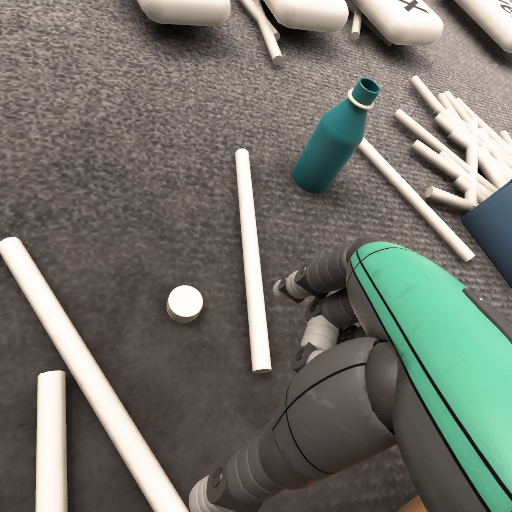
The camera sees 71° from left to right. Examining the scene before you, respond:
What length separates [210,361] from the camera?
0.28m

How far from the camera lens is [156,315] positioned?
290 mm

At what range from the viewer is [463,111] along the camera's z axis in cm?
61.2

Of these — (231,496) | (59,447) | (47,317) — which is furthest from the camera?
(47,317)

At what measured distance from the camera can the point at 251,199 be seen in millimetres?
366

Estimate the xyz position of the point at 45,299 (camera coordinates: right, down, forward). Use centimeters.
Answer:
(-14.9, 3.1, 25.5)

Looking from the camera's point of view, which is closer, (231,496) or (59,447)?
(231,496)

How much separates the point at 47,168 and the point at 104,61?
0.586 ft

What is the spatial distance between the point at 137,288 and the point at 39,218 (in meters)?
0.10

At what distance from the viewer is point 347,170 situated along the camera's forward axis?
46.4cm

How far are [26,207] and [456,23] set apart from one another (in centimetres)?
107.2

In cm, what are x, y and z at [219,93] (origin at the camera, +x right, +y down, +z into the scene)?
(-4.7, -20.8, 46.2)

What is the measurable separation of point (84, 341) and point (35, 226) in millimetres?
108

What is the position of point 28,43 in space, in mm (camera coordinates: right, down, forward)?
(-253, -236, 400)

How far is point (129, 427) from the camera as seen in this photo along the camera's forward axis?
0.764ft

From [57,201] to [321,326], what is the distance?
10.29 inches

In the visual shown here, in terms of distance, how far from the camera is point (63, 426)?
225 millimetres

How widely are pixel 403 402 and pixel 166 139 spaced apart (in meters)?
0.37

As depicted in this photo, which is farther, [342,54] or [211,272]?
[342,54]

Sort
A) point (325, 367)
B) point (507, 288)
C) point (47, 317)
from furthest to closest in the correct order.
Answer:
point (507, 288)
point (47, 317)
point (325, 367)

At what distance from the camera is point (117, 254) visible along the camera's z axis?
1.005 ft

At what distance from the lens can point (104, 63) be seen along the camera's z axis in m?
0.42

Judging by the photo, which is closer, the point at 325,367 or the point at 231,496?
the point at 325,367
